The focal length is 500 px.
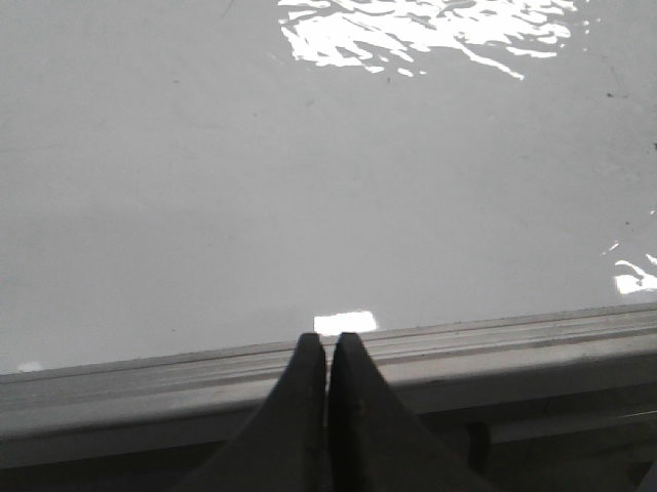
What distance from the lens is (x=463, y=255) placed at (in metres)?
0.177

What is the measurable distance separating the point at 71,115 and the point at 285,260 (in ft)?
0.279

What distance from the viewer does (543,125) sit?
0.189 meters

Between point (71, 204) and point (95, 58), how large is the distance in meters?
0.050

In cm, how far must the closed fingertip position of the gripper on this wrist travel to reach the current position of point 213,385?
5.4

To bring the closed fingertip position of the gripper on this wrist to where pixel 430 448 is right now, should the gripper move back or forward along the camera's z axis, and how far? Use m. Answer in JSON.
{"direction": "back", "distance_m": 0.045}

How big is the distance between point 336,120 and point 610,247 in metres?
0.110

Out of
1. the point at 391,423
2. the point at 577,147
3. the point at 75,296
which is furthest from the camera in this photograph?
the point at 577,147

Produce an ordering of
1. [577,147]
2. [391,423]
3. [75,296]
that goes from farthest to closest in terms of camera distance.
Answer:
[577,147], [75,296], [391,423]

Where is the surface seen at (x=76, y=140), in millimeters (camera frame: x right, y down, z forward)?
(-82, -28, 167)

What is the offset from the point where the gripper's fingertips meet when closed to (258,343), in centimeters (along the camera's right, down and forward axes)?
(-2.2, 0.5, 4.6)

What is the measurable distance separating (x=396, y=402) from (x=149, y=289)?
0.341 feet

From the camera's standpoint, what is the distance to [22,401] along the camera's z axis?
0.478ft

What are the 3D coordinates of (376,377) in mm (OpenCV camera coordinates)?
(8, 27, 91)

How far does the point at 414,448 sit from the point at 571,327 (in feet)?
0.421

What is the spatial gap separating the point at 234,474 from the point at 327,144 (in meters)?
0.129

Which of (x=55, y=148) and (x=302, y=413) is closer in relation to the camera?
(x=302, y=413)

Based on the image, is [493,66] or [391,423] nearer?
[391,423]

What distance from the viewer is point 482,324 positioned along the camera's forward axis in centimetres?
17.4

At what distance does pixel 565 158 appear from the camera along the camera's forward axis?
0.619 ft

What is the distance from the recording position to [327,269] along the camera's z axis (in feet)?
0.560

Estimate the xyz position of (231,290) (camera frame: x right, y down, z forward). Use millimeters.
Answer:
(-32, 21, 165)

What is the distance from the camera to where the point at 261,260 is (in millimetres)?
168

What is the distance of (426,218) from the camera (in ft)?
0.583

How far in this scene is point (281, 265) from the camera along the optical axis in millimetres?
169

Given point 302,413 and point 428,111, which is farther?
point 428,111

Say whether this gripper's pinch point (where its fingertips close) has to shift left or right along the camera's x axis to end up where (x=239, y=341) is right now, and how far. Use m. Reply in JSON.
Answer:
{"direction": "left", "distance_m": 0.028}
